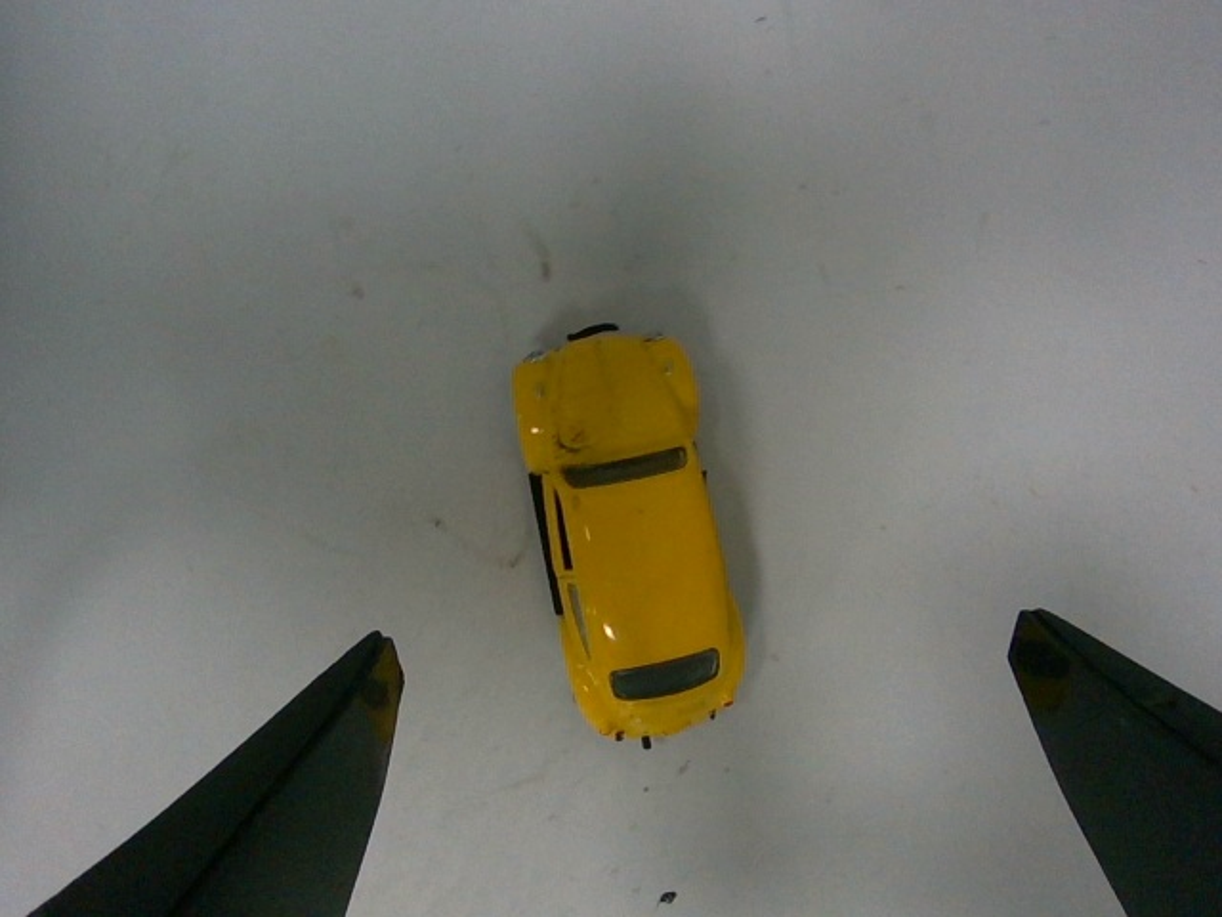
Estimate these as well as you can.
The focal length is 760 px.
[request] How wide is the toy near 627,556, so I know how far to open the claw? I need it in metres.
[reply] I'd put it at 0.043 m.
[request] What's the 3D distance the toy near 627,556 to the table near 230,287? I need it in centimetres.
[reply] ~12.9 cm
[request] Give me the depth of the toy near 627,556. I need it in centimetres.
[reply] It's about 16.7 cm away.
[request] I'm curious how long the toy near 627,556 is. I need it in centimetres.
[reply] It comes to about 10.0 cm.
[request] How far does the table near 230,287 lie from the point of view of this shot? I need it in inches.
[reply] 7.9 in or so.
